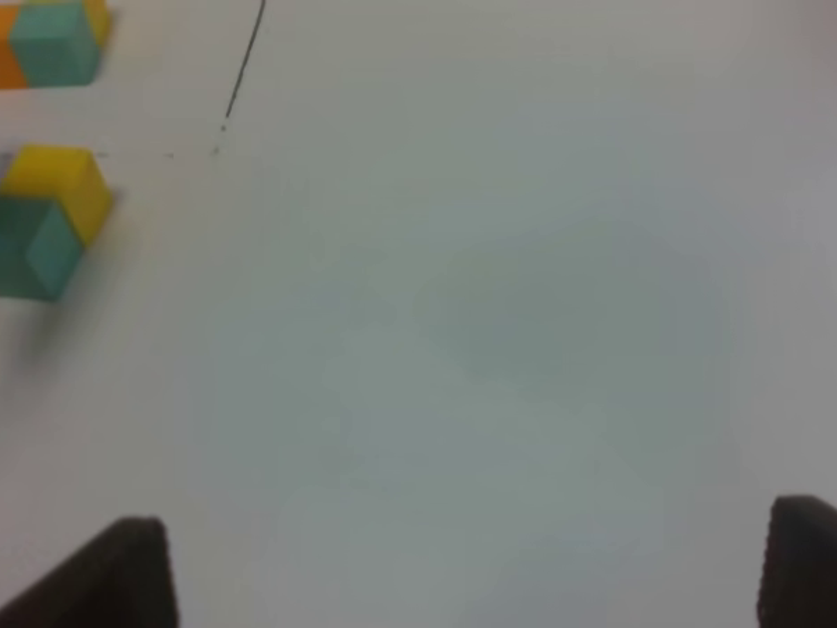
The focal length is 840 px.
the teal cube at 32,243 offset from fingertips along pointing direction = 31.1 centimetres
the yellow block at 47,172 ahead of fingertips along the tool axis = 35.0 centimetres
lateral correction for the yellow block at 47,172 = left 19.2 centimetres
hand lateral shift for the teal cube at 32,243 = left 18.9 centimetres
